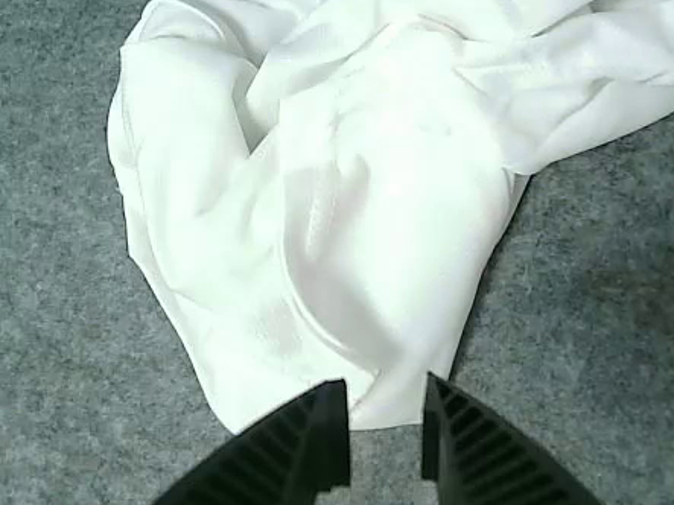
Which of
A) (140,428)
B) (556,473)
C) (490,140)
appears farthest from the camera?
(140,428)

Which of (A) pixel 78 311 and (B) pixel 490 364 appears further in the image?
(A) pixel 78 311

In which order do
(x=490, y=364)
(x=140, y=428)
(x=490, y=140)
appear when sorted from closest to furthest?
(x=490, y=140)
(x=490, y=364)
(x=140, y=428)

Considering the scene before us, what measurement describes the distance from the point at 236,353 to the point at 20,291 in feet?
0.374

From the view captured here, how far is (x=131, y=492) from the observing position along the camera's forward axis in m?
0.264

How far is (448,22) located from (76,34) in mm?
159

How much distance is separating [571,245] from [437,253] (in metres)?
0.051

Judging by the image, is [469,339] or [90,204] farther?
[90,204]

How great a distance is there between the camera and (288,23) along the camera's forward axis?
0.251 metres

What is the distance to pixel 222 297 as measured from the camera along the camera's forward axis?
217 millimetres

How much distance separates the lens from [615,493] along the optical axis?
220mm

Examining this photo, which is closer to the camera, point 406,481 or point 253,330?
point 253,330

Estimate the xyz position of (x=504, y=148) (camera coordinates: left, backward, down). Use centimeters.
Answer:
(-5.1, -20.6, -3.2)

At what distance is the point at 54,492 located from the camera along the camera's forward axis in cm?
27.1

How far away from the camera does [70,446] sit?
10.68 inches

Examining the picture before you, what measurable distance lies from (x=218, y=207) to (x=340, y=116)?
0.156 ft

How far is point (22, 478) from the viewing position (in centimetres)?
27.5

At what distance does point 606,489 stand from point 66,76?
253 millimetres

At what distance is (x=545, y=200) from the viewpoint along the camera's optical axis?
23.4 centimetres

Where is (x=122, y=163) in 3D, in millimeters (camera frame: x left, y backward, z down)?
(78, -260, -32)

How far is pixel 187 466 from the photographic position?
0.259 m

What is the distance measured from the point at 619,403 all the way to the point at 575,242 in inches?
2.21

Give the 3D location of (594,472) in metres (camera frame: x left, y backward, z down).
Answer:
(-0.086, -0.222, 0.073)
